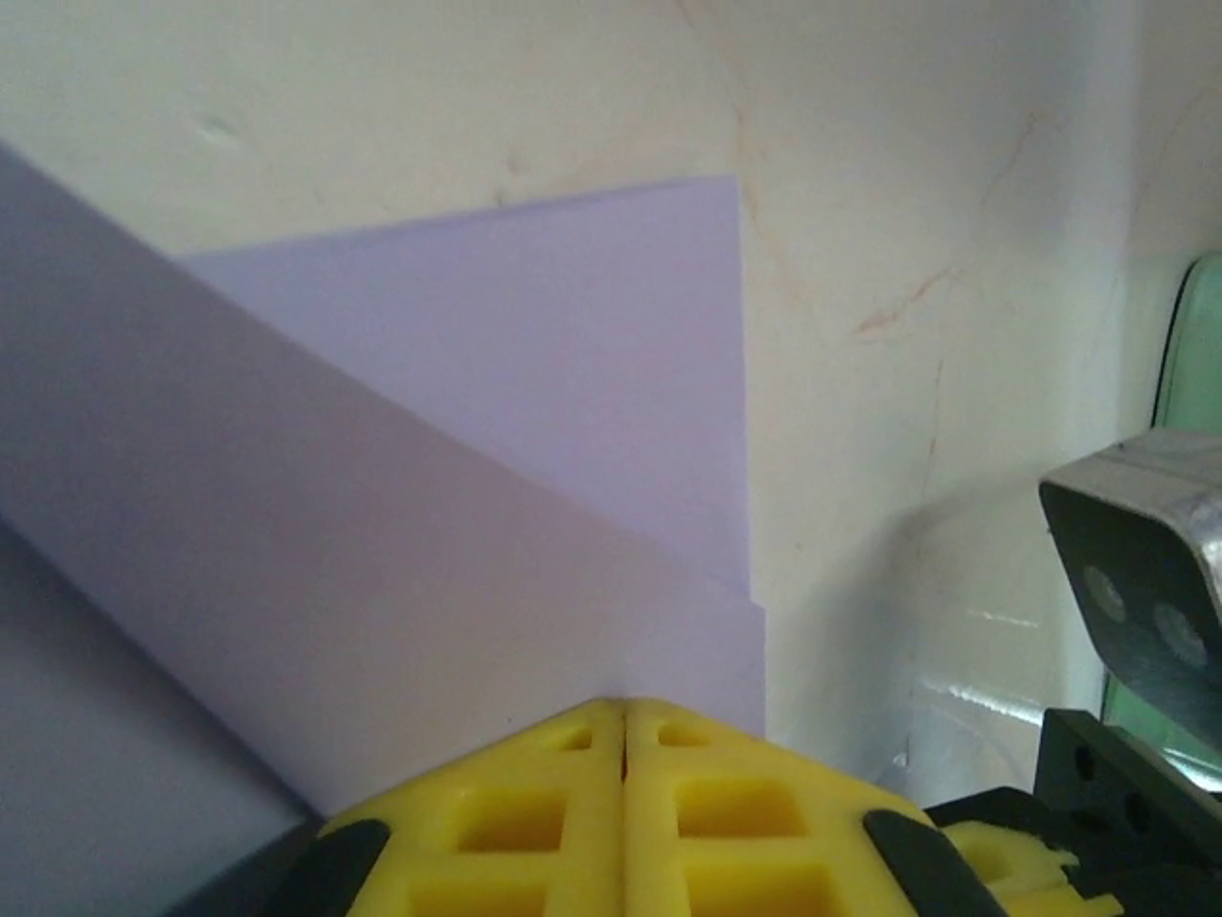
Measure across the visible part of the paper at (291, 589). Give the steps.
True size: about 2.9 cm
Edges: (218, 713), (401, 406)
Size in the image = sqrt((401 - 218)^2 + (713 - 406)^2) = 357 px
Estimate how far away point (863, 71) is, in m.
0.112
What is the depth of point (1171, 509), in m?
0.102
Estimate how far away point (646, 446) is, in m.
0.091
